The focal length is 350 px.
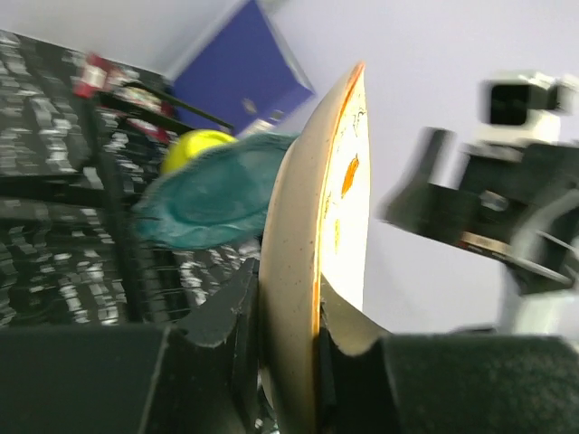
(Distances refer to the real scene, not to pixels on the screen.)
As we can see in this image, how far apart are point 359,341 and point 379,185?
0.792m

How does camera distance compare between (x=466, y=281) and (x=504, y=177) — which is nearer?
(x=504, y=177)

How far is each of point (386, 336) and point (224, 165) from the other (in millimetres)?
286

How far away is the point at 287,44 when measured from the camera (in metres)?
0.822

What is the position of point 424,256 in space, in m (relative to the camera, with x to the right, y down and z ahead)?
(0.306, 0.082, 0.803)

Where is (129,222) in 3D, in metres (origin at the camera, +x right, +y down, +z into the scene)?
(-0.139, 0.002, 0.302)

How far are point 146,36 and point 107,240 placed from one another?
485 millimetres

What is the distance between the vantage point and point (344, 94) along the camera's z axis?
4.54 inches

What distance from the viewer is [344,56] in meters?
0.812

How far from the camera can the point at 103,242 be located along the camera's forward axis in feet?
1.787

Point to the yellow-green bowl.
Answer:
(199,149)

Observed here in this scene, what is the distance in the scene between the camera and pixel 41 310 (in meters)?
0.431

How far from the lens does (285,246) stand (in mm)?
97

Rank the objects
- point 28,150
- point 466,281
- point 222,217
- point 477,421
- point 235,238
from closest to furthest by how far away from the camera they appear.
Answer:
point 477,421 → point 222,217 → point 235,238 → point 28,150 → point 466,281

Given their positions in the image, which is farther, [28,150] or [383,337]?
[28,150]

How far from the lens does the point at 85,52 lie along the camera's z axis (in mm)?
717

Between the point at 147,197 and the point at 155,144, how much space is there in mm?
527

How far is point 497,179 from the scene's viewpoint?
0.982 ft
